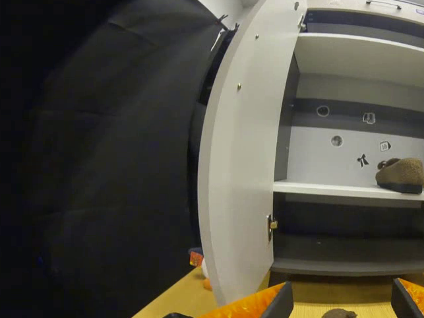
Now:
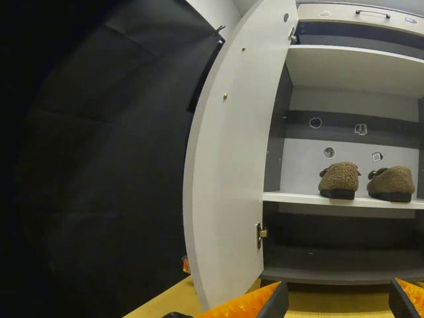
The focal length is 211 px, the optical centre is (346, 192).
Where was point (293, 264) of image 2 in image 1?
[301, 255]
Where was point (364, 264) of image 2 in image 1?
[372, 255]
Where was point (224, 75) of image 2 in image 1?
[238, 60]
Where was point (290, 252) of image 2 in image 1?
[298, 242]
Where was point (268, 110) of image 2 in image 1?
[277, 98]
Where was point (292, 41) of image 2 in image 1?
[301, 29]
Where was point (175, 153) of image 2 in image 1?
[179, 143]
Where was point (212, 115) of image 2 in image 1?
[225, 101]
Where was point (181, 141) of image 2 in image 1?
[184, 131]
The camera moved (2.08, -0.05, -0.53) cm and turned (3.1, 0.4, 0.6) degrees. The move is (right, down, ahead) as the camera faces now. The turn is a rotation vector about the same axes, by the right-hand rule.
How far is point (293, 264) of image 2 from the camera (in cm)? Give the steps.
Same point in image 1: (301, 255)
Lens distortion: too large to triangulate
Estimated depth ≈ 52.5 cm
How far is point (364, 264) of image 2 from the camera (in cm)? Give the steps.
Same point in image 1: (372, 255)
Lens distortion: too large to triangulate
Estimated depth ≈ 56.4 cm
